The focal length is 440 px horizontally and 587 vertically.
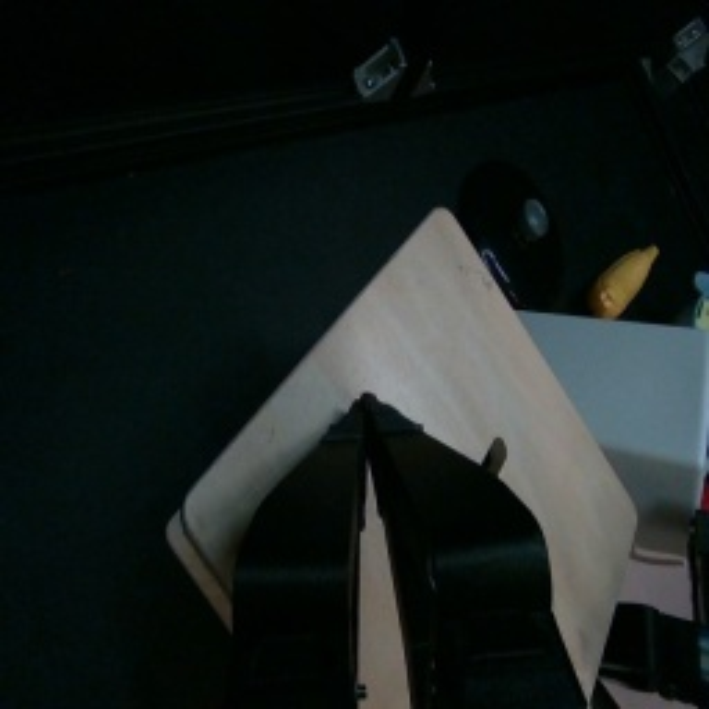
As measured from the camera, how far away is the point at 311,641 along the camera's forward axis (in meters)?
0.070

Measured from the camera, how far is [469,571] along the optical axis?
71 millimetres

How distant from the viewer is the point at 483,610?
0.234 ft

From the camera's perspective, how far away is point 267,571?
71mm

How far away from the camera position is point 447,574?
0.071m
